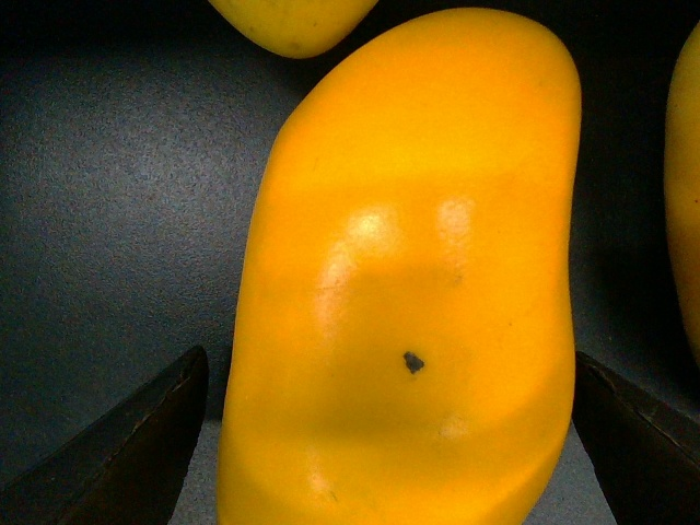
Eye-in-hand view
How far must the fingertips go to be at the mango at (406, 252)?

The fingertips are 4.4 cm from the mango at (406, 252).

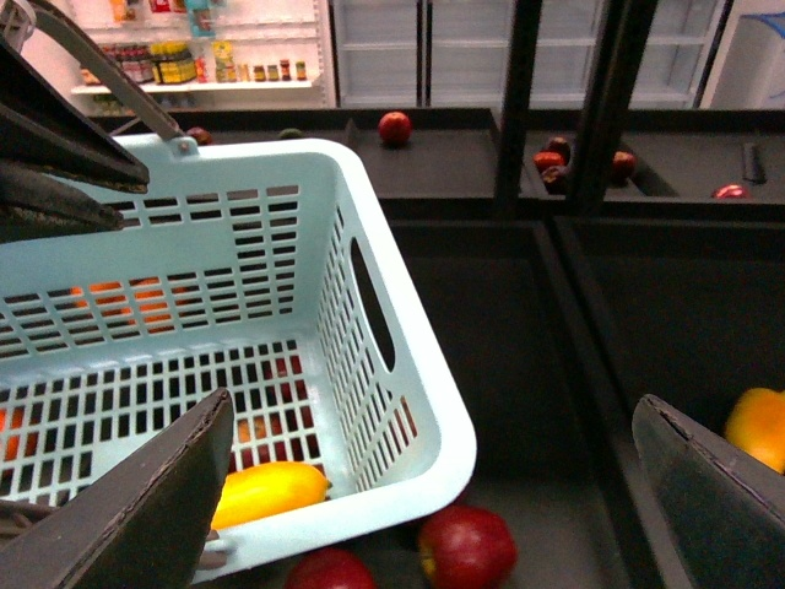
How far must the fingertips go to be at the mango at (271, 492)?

The fingertips are 27.0 cm from the mango at (271, 492).

